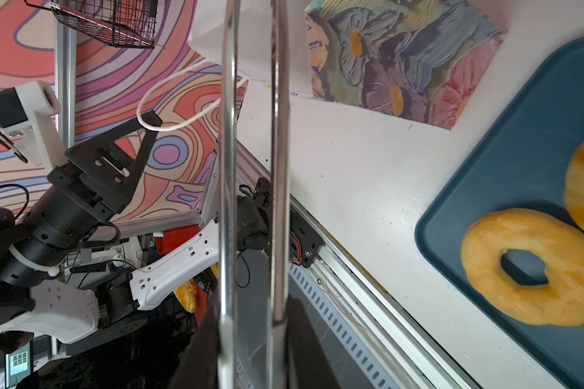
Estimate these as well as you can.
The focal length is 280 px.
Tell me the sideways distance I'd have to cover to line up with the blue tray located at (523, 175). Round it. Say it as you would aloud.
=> Right twenty-nine centimetres
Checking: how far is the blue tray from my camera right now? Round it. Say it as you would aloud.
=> Twenty-nine centimetres
